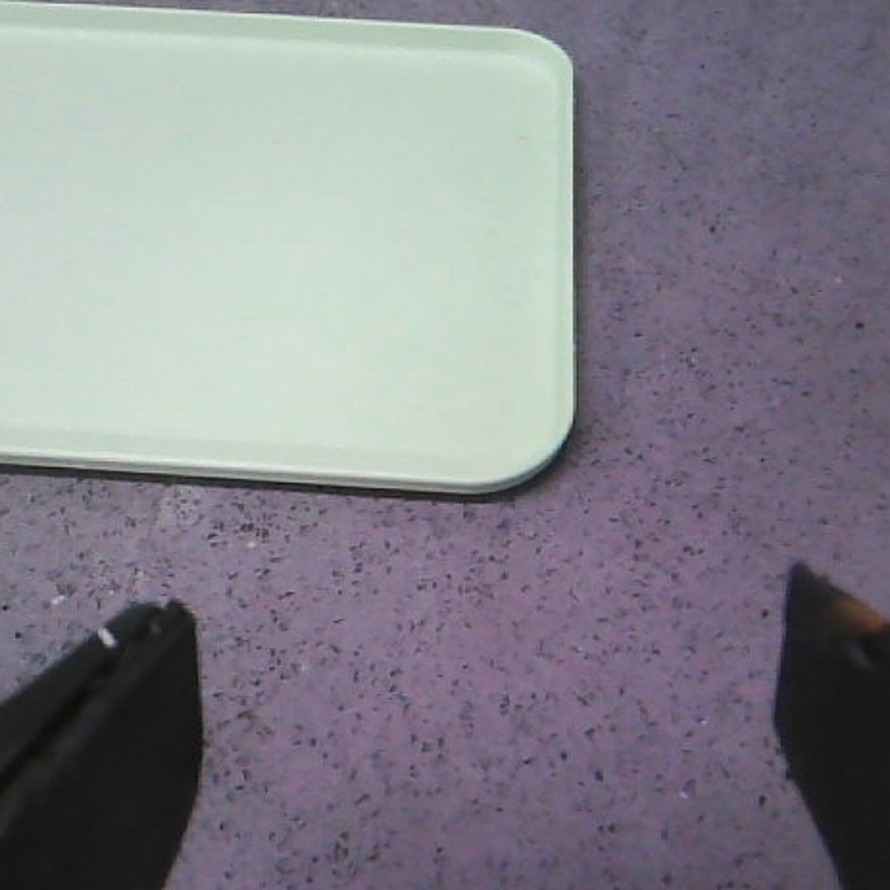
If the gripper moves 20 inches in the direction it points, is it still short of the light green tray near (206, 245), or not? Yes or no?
no

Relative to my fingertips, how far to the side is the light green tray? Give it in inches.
Centering the tool tip on the light green tray calls for a sideways translation of 4.2 inches to the left.

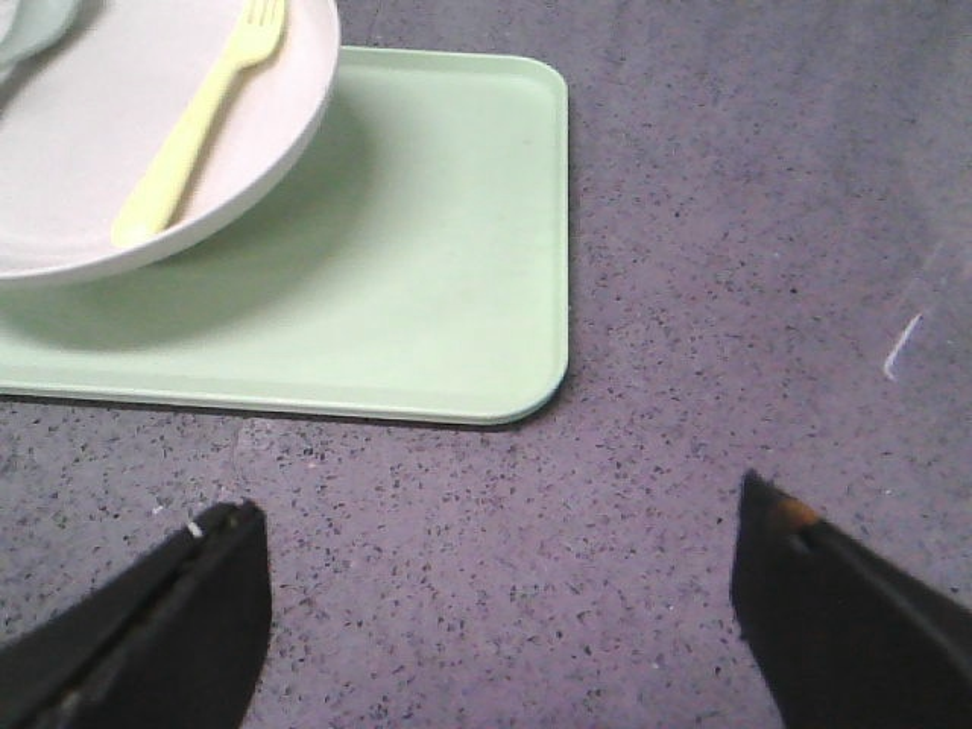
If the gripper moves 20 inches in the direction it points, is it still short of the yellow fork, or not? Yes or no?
no

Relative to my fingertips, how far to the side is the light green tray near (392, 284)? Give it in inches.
Centering the tool tip on the light green tray calls for a sideways translation of 1.8 inches to the left.

